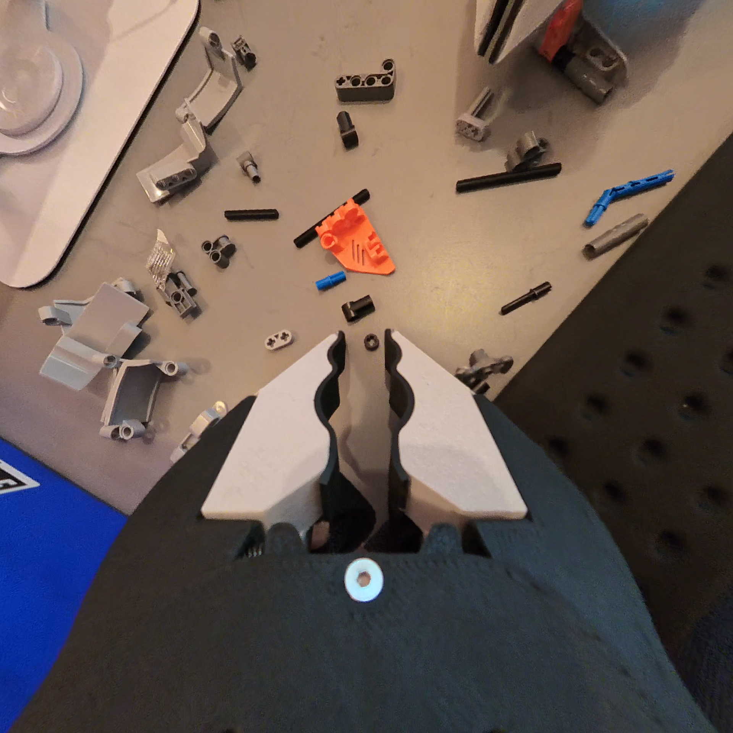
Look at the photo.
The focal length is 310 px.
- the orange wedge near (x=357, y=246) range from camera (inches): 6
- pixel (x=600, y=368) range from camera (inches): 5
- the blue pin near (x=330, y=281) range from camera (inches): 6
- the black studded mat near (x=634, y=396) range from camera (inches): 5
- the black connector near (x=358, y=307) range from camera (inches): 6
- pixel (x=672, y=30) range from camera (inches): 6
